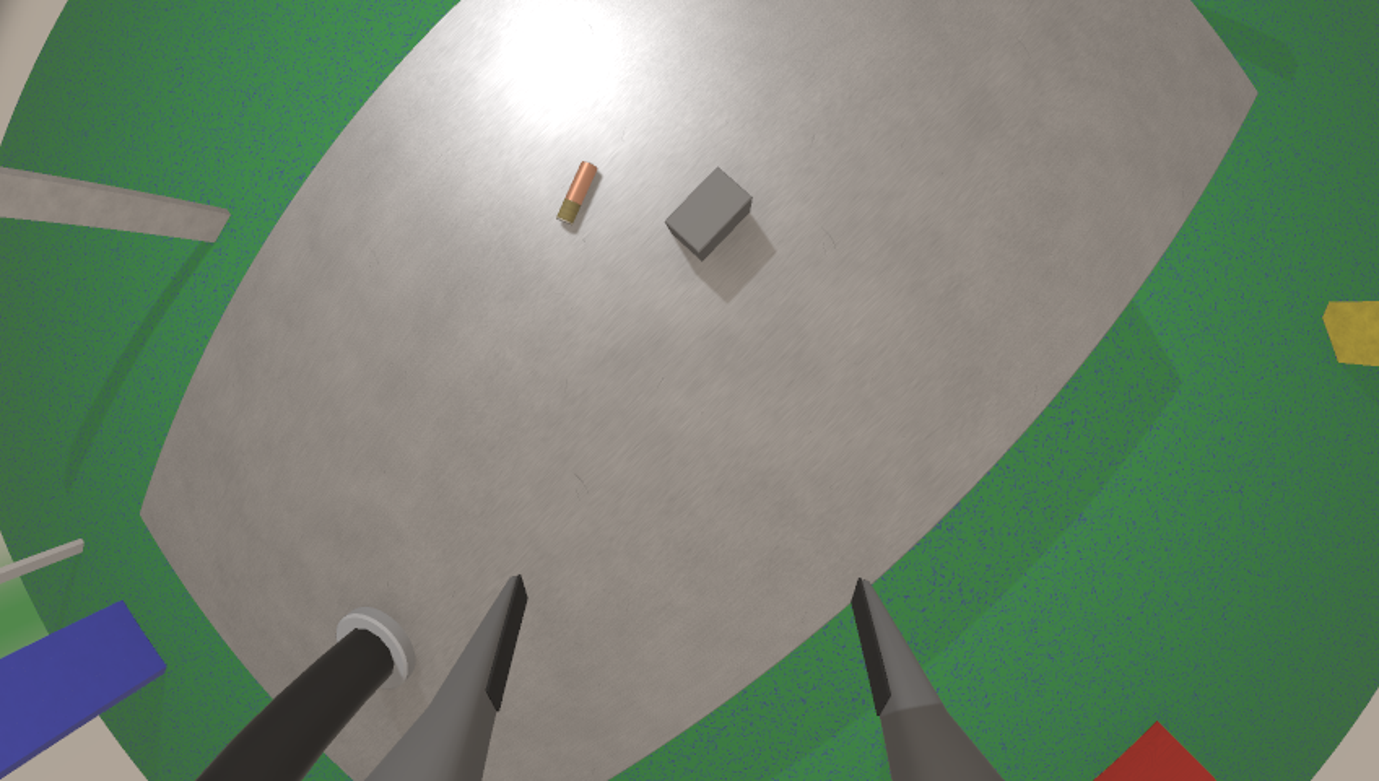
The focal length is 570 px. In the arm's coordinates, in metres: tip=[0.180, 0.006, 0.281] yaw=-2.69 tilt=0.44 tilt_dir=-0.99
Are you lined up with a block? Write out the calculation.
Block: pixel (709, 213)
Going straight down, the gripper lands at: (715, 419)
Offset right in the image ≈ -0.004 m
Offset up in the image ≈ 0.149 m
Image right, in the arm's axes = (cos(yaw), sin(yaw)) = (cos(-2.69), sin(-2.69)) = (-0.900, -0.436)
Image up, in the arm's axes = (-sin(yaw), cos(yaw)) = (0.436, -0.900)
Move = offset right × image right + offset up × image up = -0.004 × (-0.900, -0.436) + 0.149 × (0.436, -0.900) = (0.069, -0.132) m
Goal = tip + move = (0.180, 0.006) + (0.069, -0.132) = (0.249, -0.126) m
Length of the move = √(0.069² + (-0.132)²) = 0.149 m
Lined up (within 0.02 m)? 0.149 ≥ 0.02, so no
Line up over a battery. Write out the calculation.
Battery: pixel (576, 192)
Going straight down, the gripper lands at: (715, 419)
Offset right in the image ≈ -0.108 m
Offset up in the image ≈ 0.176 m
Image right, in the arm's axes = (cos(yaw), sin(yaw)) = (cos(-2.69), sin(-2.69)) = (-0.900, -0.436)
Image up, in the arm's axes = (-sin(yaw), cos(yaw)) = (0.436, -0.900)
Move = offset right × image right + offset up × image up = -0.108 × (-0.900, -0.436) + 0.176 × (0.436, -0.900) = (0.174, -0.111) m
Goal = tip + move = (0.180, 0.006) + (0.174, -0.111) = (0.354, -0.105) m
Length of the move = √(0.174² + (-0.111)²) = 0.206 m
Lined up already (within 0.02 m)? 0.206 ≥ 0.02, so no
